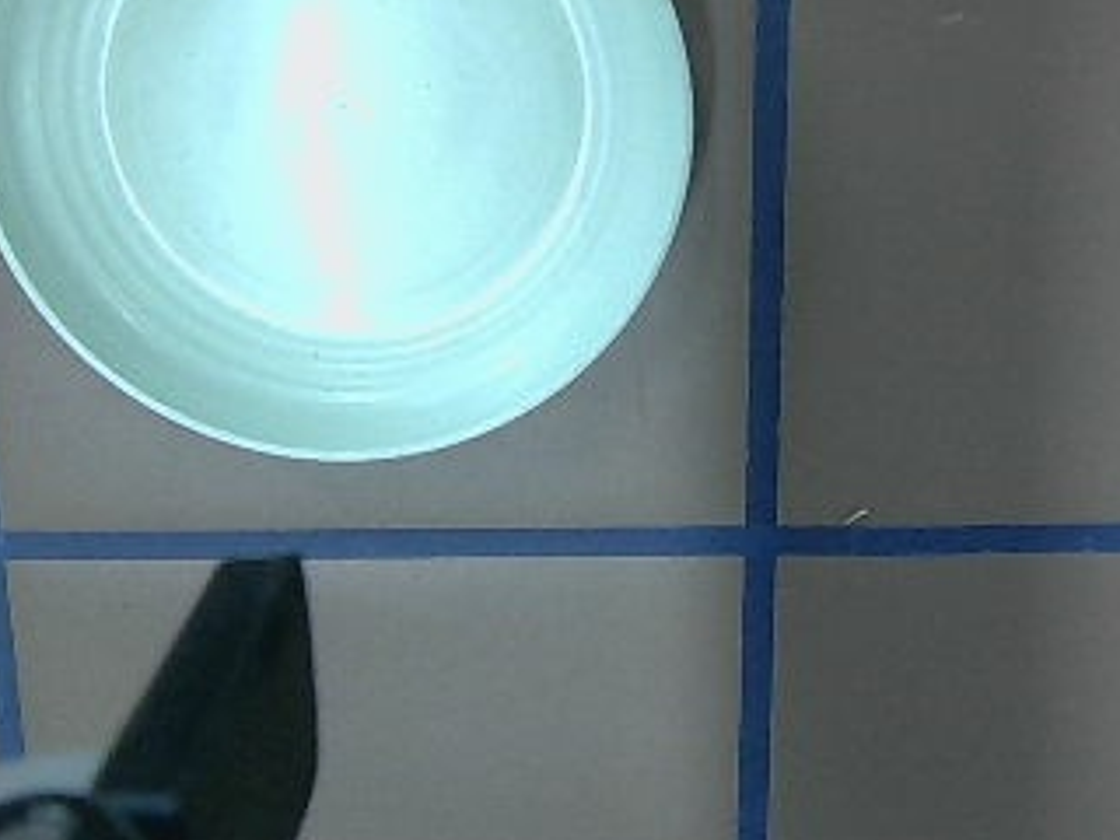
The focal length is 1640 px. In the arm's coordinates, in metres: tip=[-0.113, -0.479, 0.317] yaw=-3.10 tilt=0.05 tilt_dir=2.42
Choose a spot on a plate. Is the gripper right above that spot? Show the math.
Plate: pixel (330, 89)
Going straight down, the gripper lands at: (706, 56)
Gap right in the image ≈ -0.107 m
Gap up in the image ≈ -0.007 m
Image right, in the arm's axes = (cos(yaw), sin(yaw)) = (cos(-3.10), sin(-3.10)) = (-0.999, -0.042)
Image up, in the arm's axes = (-sin(yaw), cos(yaw)) = (0.042, -0.999)
Move = gap right · image right + gap up · image up = -0.107 · (-0.999, -0.042) + (-0.007) · (0.042, -0.999) = (0.107, 0.011) m
Target = tip + move = (-0.113, -0.479) + (0.107, 0.011) = (-0.006, -0.468) m
Distance to move = √(0.107² + 0.011²) = 0.108 m
Lined up (within 0.02 m)? 0.108 ≥ 0.02, so no
